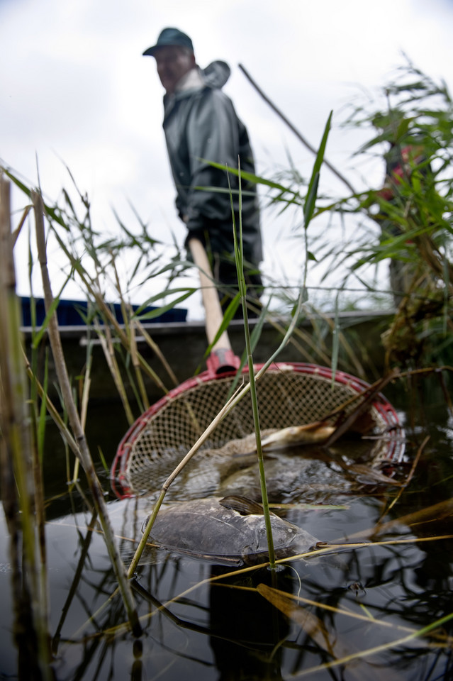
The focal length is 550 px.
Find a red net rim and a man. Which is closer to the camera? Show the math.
Red net rim: pixel (208, 377), depth ≈ 138.6 cm
Man: pixel (200, 145), depth ≈ 238.0 cm
Compare the depths: 138.6 < 238.0
Answer: red net rim
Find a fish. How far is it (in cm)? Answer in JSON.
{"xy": [222, 532], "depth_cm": 82.2}
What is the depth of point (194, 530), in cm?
83.7
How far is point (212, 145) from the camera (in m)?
2.342
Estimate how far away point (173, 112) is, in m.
2.587
